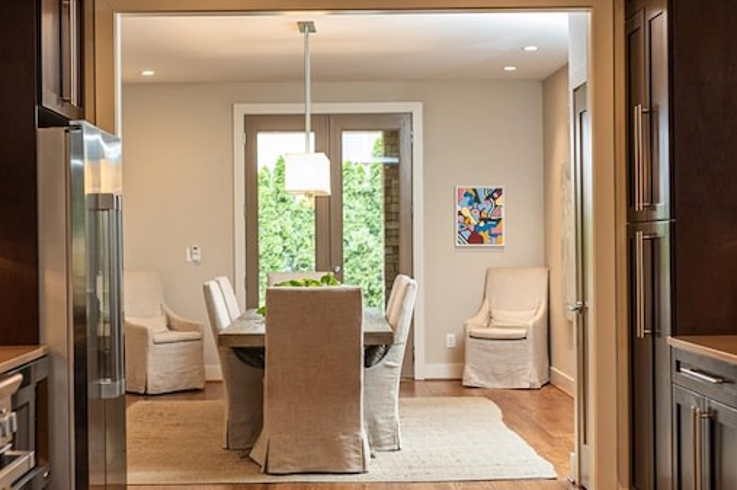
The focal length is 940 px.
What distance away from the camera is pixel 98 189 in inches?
141

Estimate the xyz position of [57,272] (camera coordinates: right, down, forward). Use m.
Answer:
(-1.13, 0.10, 3.36)

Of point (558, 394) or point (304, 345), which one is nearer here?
point (304, 345)

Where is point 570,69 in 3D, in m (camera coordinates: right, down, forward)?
(1.09, -0.95, 5.11)

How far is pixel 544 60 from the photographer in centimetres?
729

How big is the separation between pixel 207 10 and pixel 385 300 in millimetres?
4593

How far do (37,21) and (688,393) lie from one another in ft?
9.07

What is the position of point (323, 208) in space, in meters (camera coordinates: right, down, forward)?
(-0.40, -0.32, 8.25)

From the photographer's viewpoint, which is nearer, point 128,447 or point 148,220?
point 128,447

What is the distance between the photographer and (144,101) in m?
8.17

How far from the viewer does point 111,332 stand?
3734 millimetres

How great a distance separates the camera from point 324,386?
489 cm

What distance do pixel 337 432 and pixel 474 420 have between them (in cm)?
169

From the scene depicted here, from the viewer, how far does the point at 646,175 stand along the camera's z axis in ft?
13.1

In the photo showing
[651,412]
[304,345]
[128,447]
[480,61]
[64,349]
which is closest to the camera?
[64,349]

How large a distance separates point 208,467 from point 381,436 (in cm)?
103

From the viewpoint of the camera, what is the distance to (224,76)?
7846 millimetres

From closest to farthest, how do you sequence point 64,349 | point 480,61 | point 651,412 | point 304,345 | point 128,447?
point 64,349 < point 651,412 < point 304,345 < point 128,447 < point 480,61

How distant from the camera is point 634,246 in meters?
4.15

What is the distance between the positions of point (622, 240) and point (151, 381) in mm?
4492

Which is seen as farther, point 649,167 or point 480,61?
point 480,61

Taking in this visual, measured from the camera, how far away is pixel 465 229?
8281 mm

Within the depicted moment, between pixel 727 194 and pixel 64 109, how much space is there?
265 centimetres
